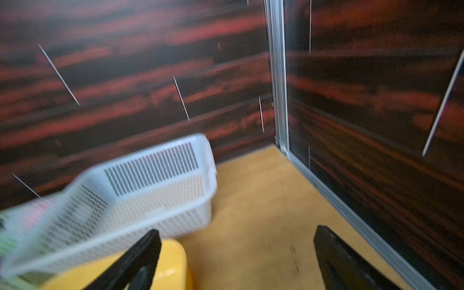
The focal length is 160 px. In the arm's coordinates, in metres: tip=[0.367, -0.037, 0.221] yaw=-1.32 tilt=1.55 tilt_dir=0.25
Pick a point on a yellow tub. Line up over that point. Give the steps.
Yellow tub: pixel (173, 277)
Where the gripper would land: below the picture
Gap right in the picture ≈ -0.153 m
Gap up in the picture ≈ 0.085 m
Picture right, in the arm's axes = (cos(yaw), sin(yaw)) = (cos(-1.32), sin(-1.32)) = (0.248, -0.969)
Picture up, in the arm's axes = (-sin(yaw), cos(yaw)) = (0.969, 0.248)
Move = gap right · picture right + gap up · picture up = -0.153 · (0.248, -0.969) + 0.085 · (0.969, 0.248) = (0.044, 0.169) m
New position = tip + move = (0.367, -0.037) + (0.044, 0.169) = (0.411, 0.132) m
Distance to move = √(0.044² + 0.169²) = 0.175 m
Lined up to begin with (within 0.02 m)? 0.175 ≥ 0.02, so no
